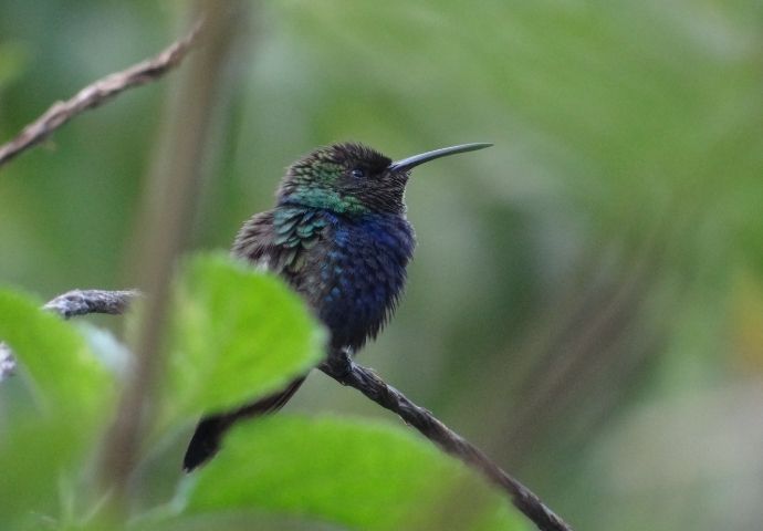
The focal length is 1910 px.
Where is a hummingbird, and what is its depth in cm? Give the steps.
Location: (330, 253)
Edges: (188, 470), (385, 156)
Apparent span = sqrt((385 - 188)**2 + (470 - 156)**2) = 371 px
Actual span ~ 7.7 cm
Depth = focal length * actual span / apparent span = 1910 * 7.7 / 371 = 39.6 cm
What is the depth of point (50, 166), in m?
0.361
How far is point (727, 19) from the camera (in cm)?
17.3
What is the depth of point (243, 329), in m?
0.176
